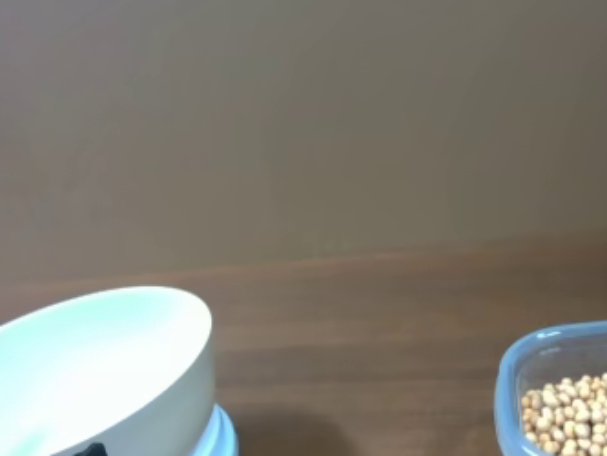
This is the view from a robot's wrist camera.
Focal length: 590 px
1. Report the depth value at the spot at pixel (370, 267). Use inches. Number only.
24
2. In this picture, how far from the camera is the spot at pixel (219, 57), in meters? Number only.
0.60
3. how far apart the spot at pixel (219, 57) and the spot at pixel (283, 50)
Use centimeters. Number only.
6
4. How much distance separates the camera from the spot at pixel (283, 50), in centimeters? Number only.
58
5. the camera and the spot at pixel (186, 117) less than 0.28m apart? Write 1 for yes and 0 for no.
0
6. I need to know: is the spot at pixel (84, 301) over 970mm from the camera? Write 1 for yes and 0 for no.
0
